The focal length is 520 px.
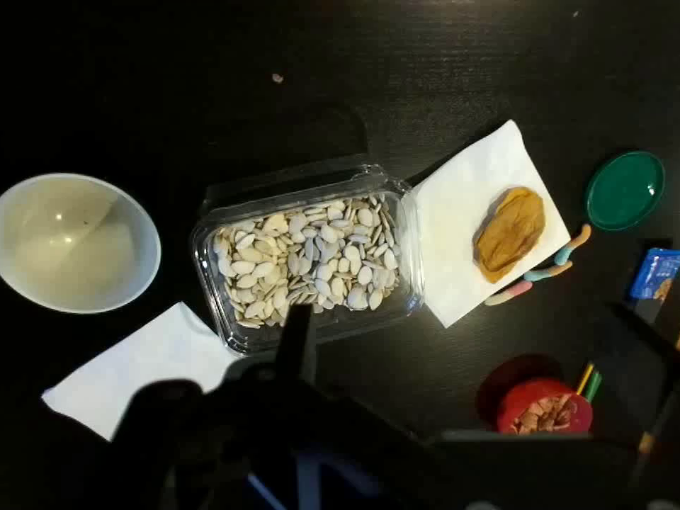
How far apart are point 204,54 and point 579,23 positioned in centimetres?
31.5

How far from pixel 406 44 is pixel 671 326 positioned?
51.4 cm

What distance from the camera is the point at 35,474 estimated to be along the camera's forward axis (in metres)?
0.564

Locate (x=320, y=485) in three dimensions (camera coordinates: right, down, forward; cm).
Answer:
(-0.4, 4.4, 9.8)

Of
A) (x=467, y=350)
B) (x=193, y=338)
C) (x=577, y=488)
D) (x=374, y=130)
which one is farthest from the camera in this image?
(x=467, y=350)

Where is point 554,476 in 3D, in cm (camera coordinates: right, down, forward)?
(3.6, 3.7, 8.5)

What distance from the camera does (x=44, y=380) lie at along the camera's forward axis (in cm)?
51.1

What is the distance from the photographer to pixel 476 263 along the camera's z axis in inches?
21.24

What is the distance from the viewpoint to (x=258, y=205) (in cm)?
40.4

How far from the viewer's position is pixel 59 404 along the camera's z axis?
1.715ft

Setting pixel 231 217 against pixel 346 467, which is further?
pixel 231 217

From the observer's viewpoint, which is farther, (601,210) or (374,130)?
(601,210)

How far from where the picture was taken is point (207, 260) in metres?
0.418

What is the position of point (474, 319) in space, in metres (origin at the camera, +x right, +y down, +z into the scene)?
(0.152, 0.072, 0.580)

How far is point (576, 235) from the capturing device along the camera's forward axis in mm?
551

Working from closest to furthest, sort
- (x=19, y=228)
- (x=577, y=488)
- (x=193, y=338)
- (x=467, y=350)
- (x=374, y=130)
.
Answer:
(x=577, y=488)
(x=19, y=228)
(x=374, y=130)
(x=193, y=338)
(x=467, y=350)

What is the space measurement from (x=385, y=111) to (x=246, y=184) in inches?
5.33

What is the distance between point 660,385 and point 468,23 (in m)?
0.376

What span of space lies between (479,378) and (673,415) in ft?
1.844

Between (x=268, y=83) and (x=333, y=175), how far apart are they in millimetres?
92

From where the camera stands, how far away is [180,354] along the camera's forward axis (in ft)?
1.709

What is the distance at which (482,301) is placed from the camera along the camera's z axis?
567 millimetres
